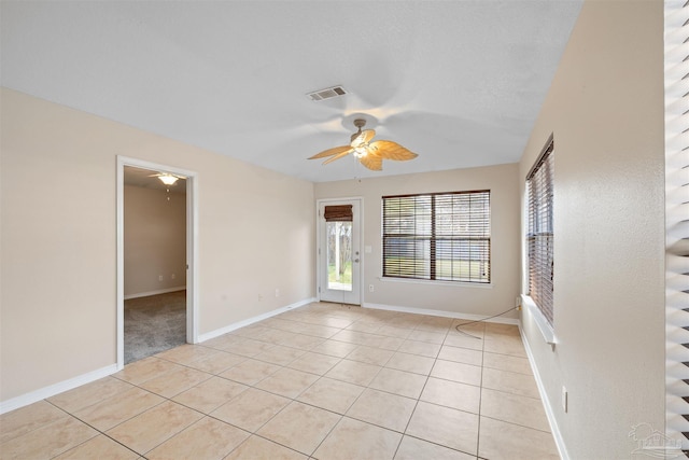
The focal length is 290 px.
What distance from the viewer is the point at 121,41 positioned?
183cm

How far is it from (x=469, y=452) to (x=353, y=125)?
2908 mm

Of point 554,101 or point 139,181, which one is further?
point 139,181

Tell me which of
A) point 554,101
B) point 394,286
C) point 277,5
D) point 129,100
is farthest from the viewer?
point 394,286

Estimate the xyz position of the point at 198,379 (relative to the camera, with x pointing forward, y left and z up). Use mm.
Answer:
(2785, 1412, -1448)

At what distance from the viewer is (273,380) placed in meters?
2.75

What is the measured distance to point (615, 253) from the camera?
1.11 meters

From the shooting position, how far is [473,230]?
4727 millimetres

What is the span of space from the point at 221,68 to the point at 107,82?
0.98m

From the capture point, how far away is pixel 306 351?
3424 millimetres

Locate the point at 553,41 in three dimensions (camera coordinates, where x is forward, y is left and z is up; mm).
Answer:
(1723, -1253, 1128)

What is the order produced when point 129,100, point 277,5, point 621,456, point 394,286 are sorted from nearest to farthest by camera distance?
point 621,456 < point 277,5 < point 129,100 < point 394,286

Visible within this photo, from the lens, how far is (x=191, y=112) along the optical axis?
9.21 ft

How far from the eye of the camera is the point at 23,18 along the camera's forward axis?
1.66 meters

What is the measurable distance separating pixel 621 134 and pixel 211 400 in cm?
311

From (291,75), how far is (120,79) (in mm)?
1344

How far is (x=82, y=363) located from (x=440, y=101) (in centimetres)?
407

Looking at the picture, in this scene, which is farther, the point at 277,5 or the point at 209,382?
the point at 209,382

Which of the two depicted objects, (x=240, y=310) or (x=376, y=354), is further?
(x=240, y=310)

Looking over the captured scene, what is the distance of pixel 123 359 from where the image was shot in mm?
3018

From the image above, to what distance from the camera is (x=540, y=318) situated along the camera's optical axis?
8.50 ft

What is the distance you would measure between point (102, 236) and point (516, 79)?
12.9 feet

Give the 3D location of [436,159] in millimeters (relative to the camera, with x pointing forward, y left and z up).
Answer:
(4328, -1384, 1052)
